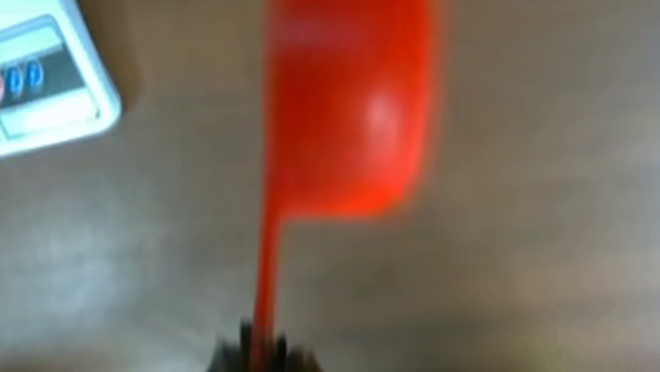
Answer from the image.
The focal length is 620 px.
The spot at (645, 357) appears at a camera distance of 318 mm.
Between the spot at (512, 44) and the spot at (105, 197), the one closer to the camera is the spot at (512, 44).
The spot at (149, 10) is at a depth of 304 mm.
From where the picture was taken, the spot at (514, 321) is about 327 mm away.
